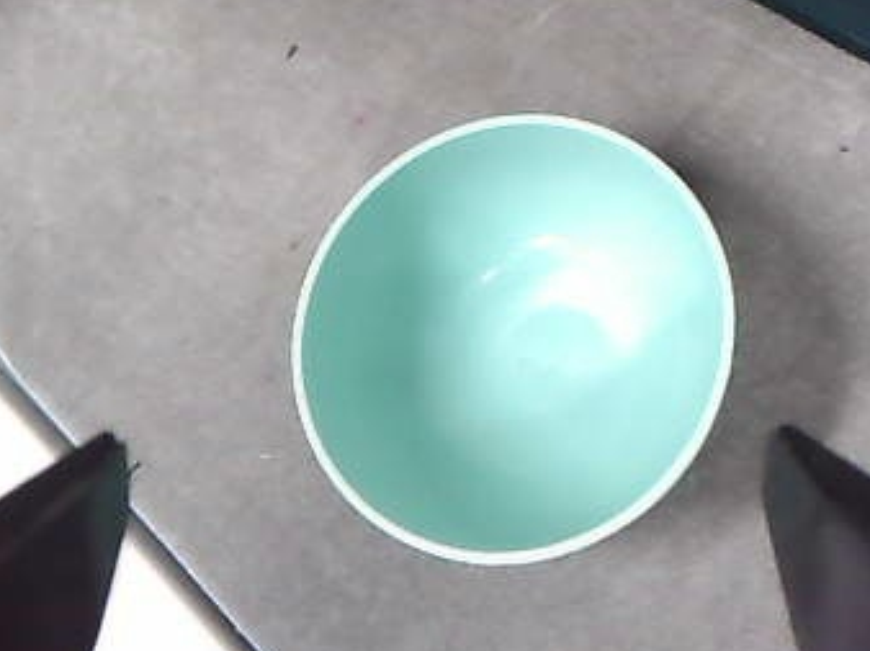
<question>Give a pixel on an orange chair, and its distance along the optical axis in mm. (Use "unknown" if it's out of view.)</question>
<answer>unknown</answer>
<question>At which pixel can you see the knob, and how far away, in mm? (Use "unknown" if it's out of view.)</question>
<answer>unknown</answer>
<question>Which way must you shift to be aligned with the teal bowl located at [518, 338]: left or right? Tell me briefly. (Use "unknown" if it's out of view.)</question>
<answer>Right.</answer>
